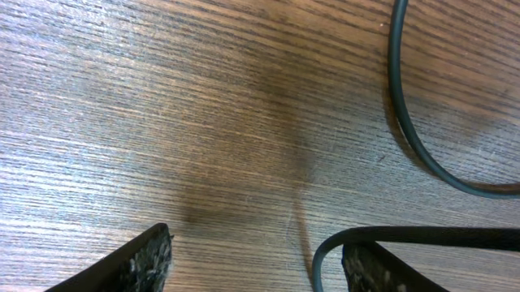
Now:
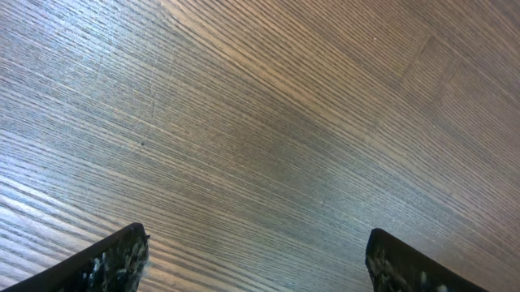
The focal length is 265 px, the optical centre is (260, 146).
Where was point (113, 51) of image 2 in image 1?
out of view
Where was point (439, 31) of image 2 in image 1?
out of view
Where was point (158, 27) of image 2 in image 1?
out of view
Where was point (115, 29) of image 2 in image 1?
out of view
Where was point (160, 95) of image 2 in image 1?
out of view
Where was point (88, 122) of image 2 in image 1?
out of view
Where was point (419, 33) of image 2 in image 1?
out of view
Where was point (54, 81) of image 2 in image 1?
out of view
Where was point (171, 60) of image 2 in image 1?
out of view
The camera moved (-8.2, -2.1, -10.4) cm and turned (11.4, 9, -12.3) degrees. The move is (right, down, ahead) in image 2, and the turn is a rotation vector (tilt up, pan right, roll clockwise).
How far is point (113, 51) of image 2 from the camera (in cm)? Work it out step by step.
Match in image 1: out of view, so can't triangulate
Depth ≈ 14.7 cm
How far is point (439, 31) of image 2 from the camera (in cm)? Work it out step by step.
Match in image 1: out of view, so can't triangulate
Depth ≈ 19.5 cm
